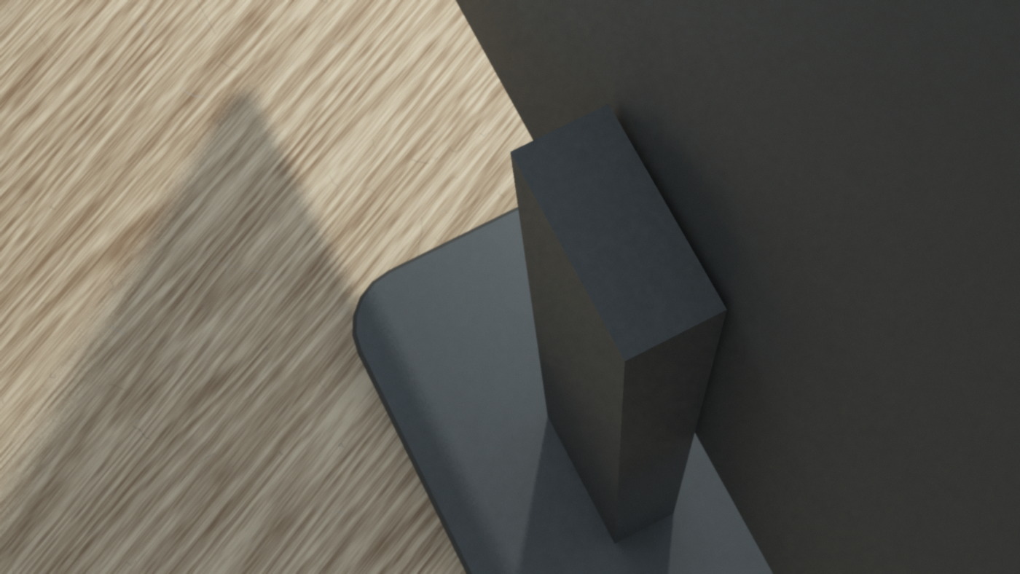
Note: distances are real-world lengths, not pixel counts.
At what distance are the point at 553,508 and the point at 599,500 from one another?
3.9 centimetres

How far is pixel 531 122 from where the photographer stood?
1.636ft

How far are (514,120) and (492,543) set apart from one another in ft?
0.579

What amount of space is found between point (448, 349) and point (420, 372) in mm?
14

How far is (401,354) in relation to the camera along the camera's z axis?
63.4cm

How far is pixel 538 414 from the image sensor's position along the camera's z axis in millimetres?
623

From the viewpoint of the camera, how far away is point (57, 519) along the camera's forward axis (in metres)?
0.632

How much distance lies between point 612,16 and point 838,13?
12.4 centimetres

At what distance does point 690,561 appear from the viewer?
0.604m

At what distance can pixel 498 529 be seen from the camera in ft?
2.005

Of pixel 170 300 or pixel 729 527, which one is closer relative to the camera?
pixel 729 527

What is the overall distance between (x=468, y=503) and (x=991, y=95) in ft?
1.488

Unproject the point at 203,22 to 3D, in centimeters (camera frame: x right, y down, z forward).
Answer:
(-13.1, -11.3, 69.2)

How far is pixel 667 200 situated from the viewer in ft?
1.195

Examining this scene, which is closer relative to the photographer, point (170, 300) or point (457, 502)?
point (457, 502)

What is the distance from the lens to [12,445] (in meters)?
0.641

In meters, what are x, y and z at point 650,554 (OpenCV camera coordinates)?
(0.053, 0.100, 0.605)

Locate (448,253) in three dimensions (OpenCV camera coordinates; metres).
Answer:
(-0.024, -0.013, 0.645)

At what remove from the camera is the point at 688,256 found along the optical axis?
1.168 feet

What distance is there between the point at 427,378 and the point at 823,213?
15.13 inches
